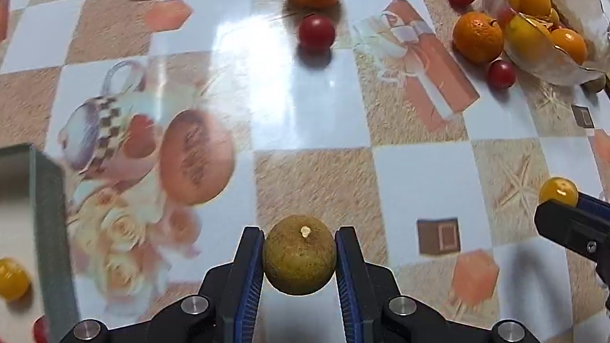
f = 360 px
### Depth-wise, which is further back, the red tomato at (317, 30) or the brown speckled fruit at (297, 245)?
the red tomato

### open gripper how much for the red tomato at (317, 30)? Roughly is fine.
2 centimeters

